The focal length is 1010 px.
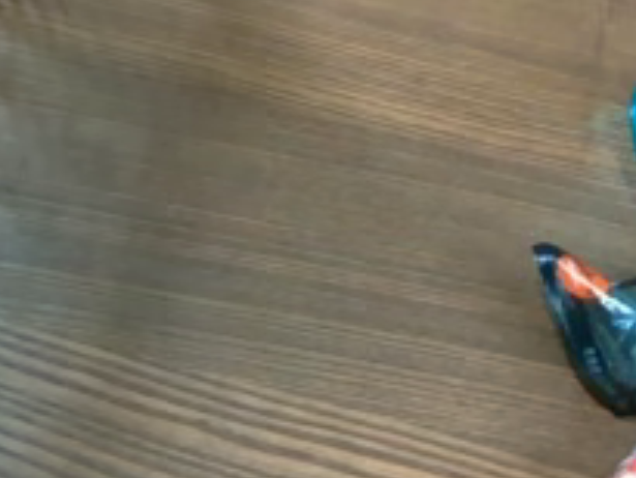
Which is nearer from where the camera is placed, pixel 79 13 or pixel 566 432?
pixel 566 432

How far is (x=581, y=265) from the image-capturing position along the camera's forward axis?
1.252 feet

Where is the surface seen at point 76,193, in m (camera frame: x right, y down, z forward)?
(-0.097, -0.018, 0.398)

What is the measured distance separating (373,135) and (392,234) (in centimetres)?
4.5

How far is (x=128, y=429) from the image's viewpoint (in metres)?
0.37

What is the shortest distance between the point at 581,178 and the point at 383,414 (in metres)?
0.13

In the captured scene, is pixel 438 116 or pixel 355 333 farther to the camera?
pixel 438 116

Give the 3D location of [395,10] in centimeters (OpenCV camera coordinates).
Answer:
(3.4, -10.2, 44.7)

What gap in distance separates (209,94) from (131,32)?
0.04 metres

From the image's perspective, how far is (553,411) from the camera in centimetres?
39.2

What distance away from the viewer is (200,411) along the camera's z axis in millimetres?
375

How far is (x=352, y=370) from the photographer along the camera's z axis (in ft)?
1.27

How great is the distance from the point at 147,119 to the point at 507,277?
0.16 metres

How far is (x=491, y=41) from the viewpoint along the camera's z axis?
448mm

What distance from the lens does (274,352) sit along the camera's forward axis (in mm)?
386

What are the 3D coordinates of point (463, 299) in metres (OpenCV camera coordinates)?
(0.057, 0.024, 0.403)

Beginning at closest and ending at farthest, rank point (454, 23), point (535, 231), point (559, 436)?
point (559, 436)
point (535, 231)
point (454, 23)

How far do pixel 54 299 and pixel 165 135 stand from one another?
0.269ft

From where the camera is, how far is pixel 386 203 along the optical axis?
0.41 metres

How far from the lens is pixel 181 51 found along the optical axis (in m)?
0.43

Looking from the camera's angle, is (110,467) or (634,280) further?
(634,280)

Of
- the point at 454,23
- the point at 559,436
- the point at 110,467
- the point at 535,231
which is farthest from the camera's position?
the point at 454,23

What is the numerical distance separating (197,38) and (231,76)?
0.02m
